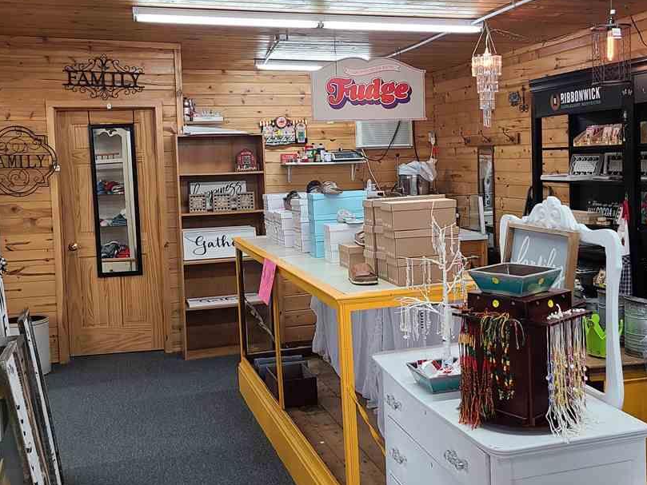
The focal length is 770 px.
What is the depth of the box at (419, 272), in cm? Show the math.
Edges: (382, 273), (456, 271)
Real size ≈ 31.4 cm
Apparent size = √((456 − 382)² + (273 − 271)²) = 74 px
Distance from the camera = focal length × real size / apparent size = 770 × 31.4 / 74 = 326.7 cm
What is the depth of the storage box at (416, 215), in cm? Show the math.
Edges: (365, 216), (456, 211)
Real size ≈ 38.3 cm
Apparent size = √((456 − 365)² + (216 − 211)²) = 91 px
Distance from the camera = focal length × real size / apparent size = 770 × 38.3 / 91 = 324.1 cm
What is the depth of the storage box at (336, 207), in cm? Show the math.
Edges: (307, 203), (366, 198)
Real size ≈ 32.4 cm
Apparent size = √((366 − 307)² + (203 − 198)²) = 59 px
Distance from the camera = focal length × real size / apparent size = 770 × 32.4 / 59 = 422.8 cm
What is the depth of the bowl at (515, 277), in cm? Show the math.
Edges: (469, 273), (559, 282)
Real size ≈ 24.7 cm
Apparent size = √((559 − 469)² + (282 − 273)²) = 90 px
Distance from the camera = focal length × real size / apparent size = 770 × 24.7 / 90 = 211.3 cm
